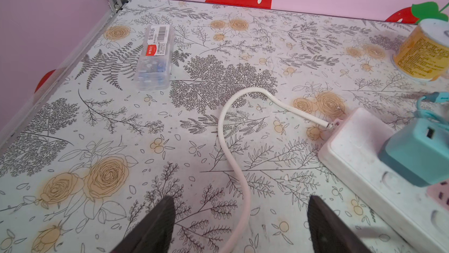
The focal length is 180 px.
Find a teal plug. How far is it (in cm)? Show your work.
Location: (418, 154)
Endpoints: (408, 180), (445, 130)
Size in the image = √((445 - 408)² + (180 - 130)²) = 62 px
Physical size ≈ 5.1 cm
Distance from the camera = focal length × physical size / size in the image = 180 × 5.1 / 62 = 14.8 cm
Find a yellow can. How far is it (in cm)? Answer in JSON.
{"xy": [438, 42], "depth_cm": 25.7}
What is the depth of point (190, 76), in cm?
26.7
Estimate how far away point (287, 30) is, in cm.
35.5
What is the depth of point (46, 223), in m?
0.155
